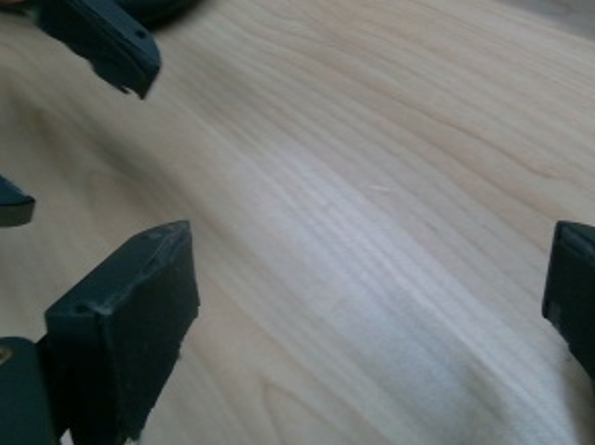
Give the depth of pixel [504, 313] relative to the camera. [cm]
14.2 cm

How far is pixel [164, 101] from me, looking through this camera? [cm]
22.5 cm

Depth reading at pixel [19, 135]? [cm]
23.0 cm

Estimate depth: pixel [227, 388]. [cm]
14.7 cm

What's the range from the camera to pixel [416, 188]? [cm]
17.3 cm

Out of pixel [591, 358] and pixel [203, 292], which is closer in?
pixel [591, 358]

